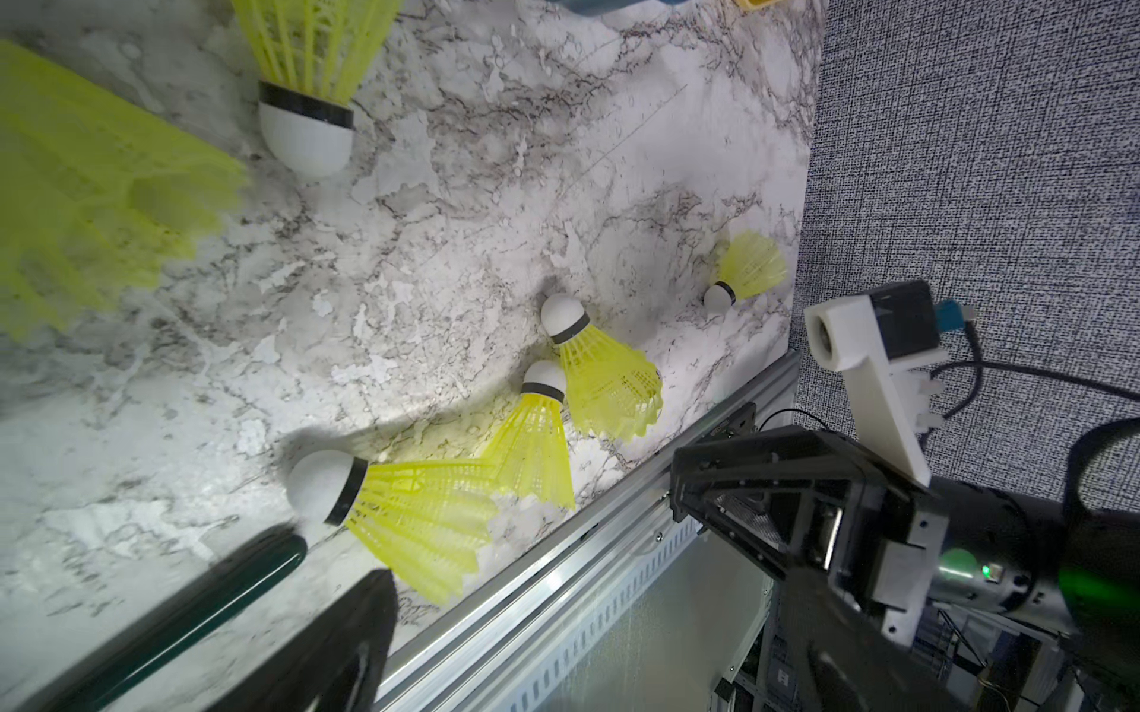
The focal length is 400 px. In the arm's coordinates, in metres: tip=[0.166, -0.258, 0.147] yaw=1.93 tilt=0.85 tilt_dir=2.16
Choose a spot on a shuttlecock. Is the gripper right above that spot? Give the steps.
Shuttlecock: pixel (314, 40)
Spot straight below the gripper: (361, 421)
Gap right in the picture: about -0.005 m
Gap up in the picture: about 0.128 m
Picture right, in the arm's axes = (cos(yaw), sin(yaw)) = (cos(1.93), sin(1.93)) = (-0.352, 0.936)
Picture up, in the arm's axes = (-sin(yaw), cos(yaw)) = (-0.936, -0.352)
Move = gap right * picture right + gap up * picture up = -0.005 * (-0.352, 0.936) + 0.128 * (-0.936, -0.352) = (-0.118, -0.050) m
New position = tip + move = (0.166, -0.258) + (-0.118, -0.050) = (0.048, -0.308) m
Length of the move = sqrt((-0.118)^2 + (-0.050)^2) = 0.128 m
Lined up (within 0.02 m)? 0.128 >= 0.02, so no
